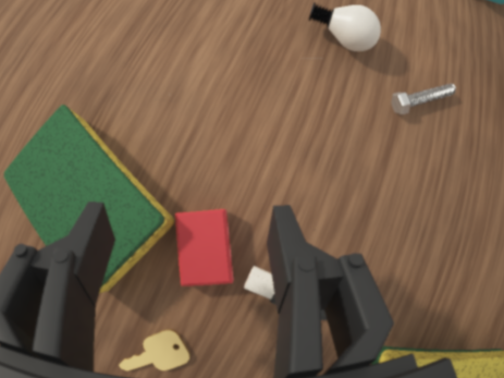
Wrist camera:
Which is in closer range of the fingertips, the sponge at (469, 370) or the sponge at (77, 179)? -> The sponge at (77, 179).
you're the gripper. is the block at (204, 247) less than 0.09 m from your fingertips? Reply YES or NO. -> YES.
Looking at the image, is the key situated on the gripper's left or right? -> Left.
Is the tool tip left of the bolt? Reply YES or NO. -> YES.
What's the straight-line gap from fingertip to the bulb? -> About 0.144 m.
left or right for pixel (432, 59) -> Right.
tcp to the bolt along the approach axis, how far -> About 0.071 m.
